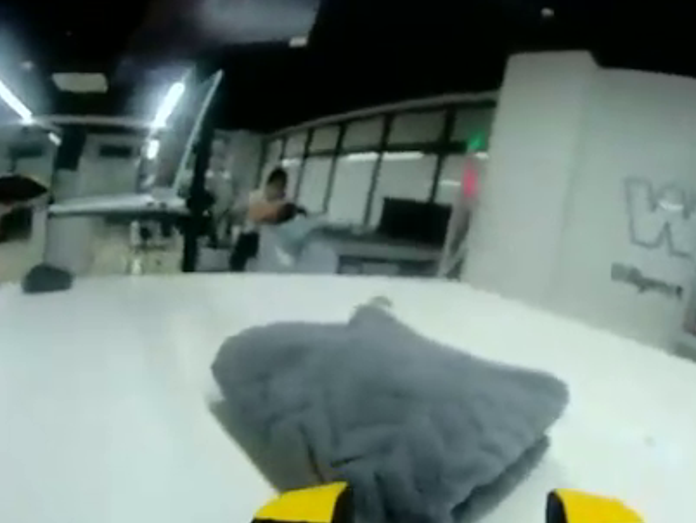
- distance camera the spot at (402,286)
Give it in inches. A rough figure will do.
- The spot at (402,286) sits about 36 inches away.
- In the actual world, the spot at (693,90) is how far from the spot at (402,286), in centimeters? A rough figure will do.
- That's roughly 300 centimeters.
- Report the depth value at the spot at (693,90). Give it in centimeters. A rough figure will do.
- 171 centimeters or so.
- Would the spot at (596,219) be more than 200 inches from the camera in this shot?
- nope
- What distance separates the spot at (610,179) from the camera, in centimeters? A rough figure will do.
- 227 centimeters from the camera.
